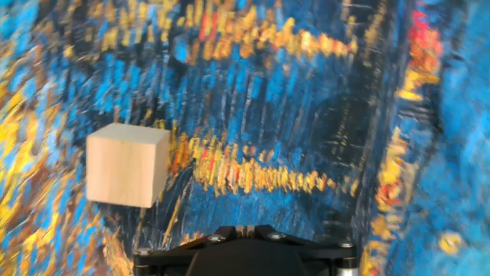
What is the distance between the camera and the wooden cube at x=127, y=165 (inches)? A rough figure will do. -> ~12 inches.
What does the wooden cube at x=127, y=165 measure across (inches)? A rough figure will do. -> ~3 inches.
